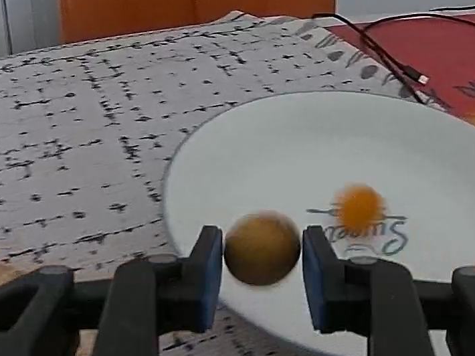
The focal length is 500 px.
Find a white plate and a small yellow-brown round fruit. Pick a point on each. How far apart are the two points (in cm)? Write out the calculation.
White plate: at (464, 199), depth ~ 27.8 cm
Small yellow-brown round fruit: at (263, 241), depth ~ 13.6 cm
Offset in the image plane ~ 12.0 cm
Depth offset = 27.8 - 13.6 = 14.2 cm
Total distance = sqrt(offset in the image plane**2 + depth offset**2) = sqrt(12.0**2 + 14.2**2) = 18.6 cm
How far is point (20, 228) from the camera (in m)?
0.246
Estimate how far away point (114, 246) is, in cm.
24.5
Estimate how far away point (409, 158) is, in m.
0.307
